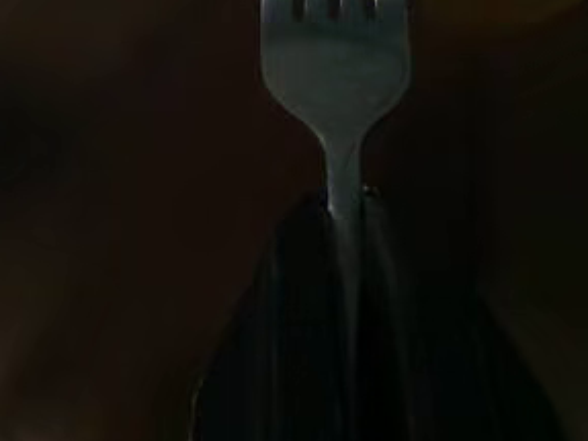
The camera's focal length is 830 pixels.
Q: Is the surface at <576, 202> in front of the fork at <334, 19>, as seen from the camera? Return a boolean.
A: false
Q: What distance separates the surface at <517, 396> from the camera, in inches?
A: 3.1 in
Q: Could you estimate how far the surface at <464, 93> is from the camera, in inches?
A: 6.9 in
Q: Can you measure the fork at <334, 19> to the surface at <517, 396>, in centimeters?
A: 5.4 cm
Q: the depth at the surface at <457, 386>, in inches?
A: 3.0 in
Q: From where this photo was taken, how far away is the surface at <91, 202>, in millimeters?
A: 199 mm
